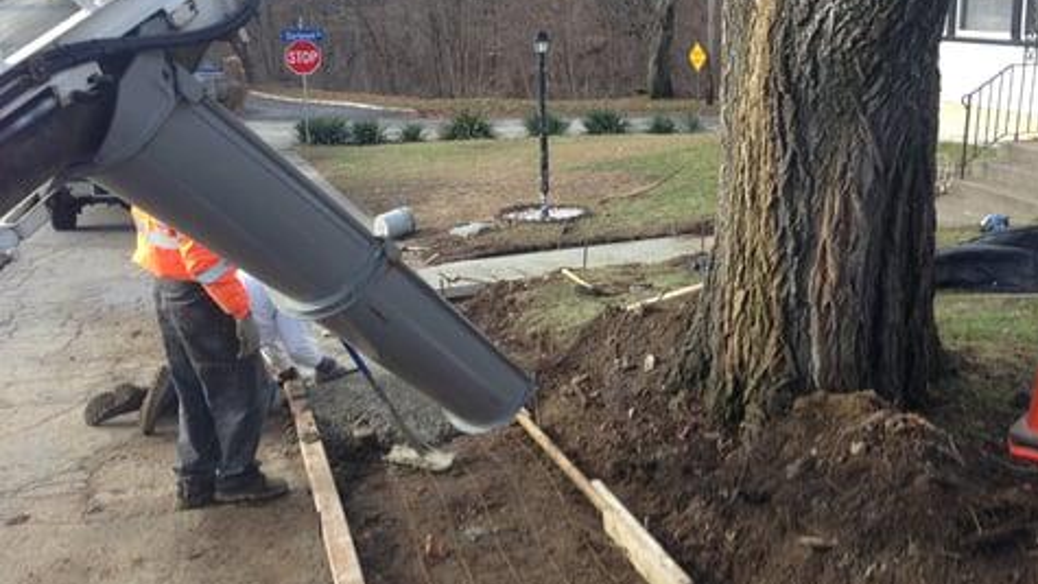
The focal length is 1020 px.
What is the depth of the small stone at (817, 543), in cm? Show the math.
Edge pixels: (797, 539), (836, 546)
True size ≈ 13.7 cm
Size in pixels = √((836 - 797)² + (546 - 539)²) = 40 px
Distance = focal length · true size / size in pixels = 1020 · 13.7 / 40 = 349.4 cm
